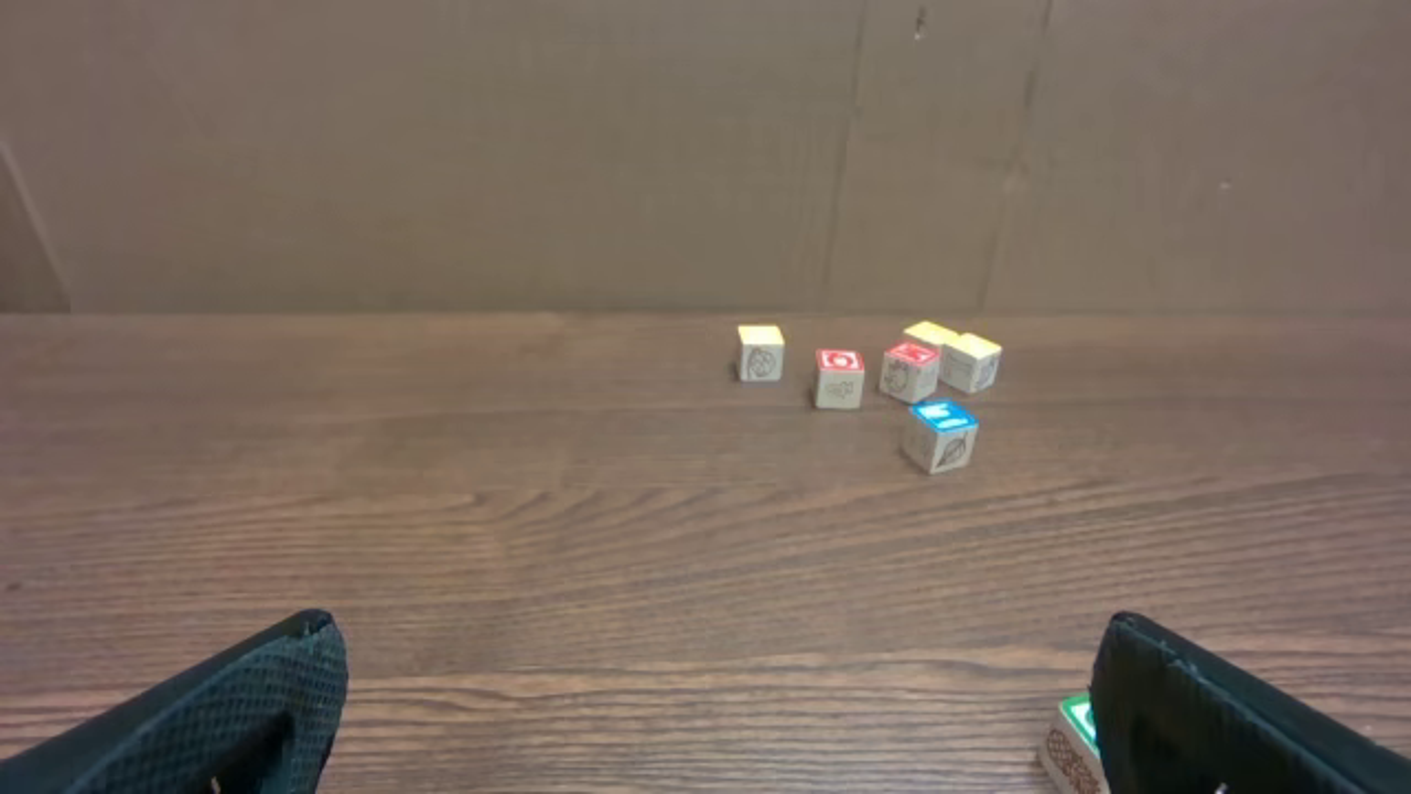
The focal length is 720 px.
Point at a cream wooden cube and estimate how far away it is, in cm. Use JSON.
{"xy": [841, 362], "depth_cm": 47.7}
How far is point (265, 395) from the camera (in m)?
0.48
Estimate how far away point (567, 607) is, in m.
0.32
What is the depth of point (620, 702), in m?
0.28
